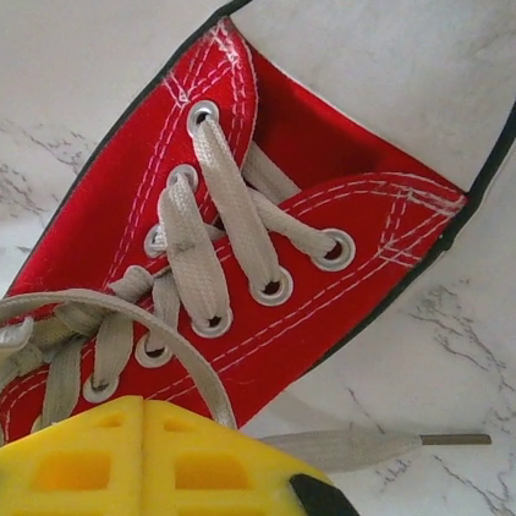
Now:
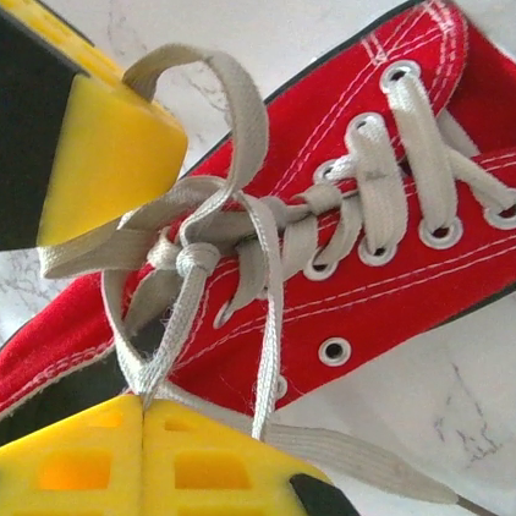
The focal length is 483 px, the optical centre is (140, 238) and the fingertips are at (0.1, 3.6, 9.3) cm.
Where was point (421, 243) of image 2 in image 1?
[255, 303]
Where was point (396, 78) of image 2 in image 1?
[199, 122]
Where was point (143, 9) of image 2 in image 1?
out of view
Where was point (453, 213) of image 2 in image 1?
[276, 267]
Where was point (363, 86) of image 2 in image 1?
[173, 133]
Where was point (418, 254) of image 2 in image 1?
[258, 314]
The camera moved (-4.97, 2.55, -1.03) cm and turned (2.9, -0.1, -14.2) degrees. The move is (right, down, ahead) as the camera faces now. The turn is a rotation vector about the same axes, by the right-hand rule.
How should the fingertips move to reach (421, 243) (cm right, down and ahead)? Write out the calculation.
Match in image 1: (255, 303)
Lens distortion: small
With the camera's turn undone = (255, 303) rotated by (-2.9, 0.1, 14.2) degrees = (234, 355)
Shift in x = 234 - 421 = -187 px
Pixels from centre = 234 - 140 = 94 px
Depth = (focal length * move right - pixels from centre * move ahead) / shift = (483 * (-4.97) - 94 * (-1.03)) / (-187) = (-2400.51 - (-96.82)) / (-187) = -2303.69 / (-187) = 12.3 cm
Right of the camera = (x - centre x) * depth / focal length = (421 - 140) * 12.3 / 483 = 7.2 cm
Down from the camera = (y - centre y) * depth / focal length = (243 - 238) * 12.3 / 483 = 0.1 cm
From the fingertips = (right, down, depth) - fingertips = (7.2, 0.1, 12.3) - (0.1, 3.6, 9.3) = (7.1, -3.5, 3.0) cm
Between the fingers? no
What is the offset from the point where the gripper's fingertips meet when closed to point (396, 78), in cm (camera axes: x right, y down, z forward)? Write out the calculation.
Match in image 1: (199, 122)
Lens distortion: small
With the camera's turn undone = (199, 122) rotated by (-2.9, 0.1, 14.2) degrees = (223, 165)
Shift in x = 223 - 396 = -173 px
Pixels from centre = 223 - 140 = 83 px
Depth = (focal length * move right - pixels from centre * move ahead) / shift = (483 * (-4.97) - 83 * (-1.03)) / (-173) = (-2400.51 - (-85.49)) / (-173) = -2315.02 / (-173) = 13.4 cm
Right of the camera = (x - centre x) * depth / focal length = (396 - 140) * 13.4 / 483 = 7.1 cm
Down from the camera = (y - centre y) * depth / focal length = (78 - 238) * 13.4 / 483 = -4.4 cm
From the fingertips = (right, down, depth) - fingertips = (7.1, -4.4, 13.4) - (0.1, 3.6, 9.3) = (7.0, -8.0, 4.1) cm
Between the fingers? no
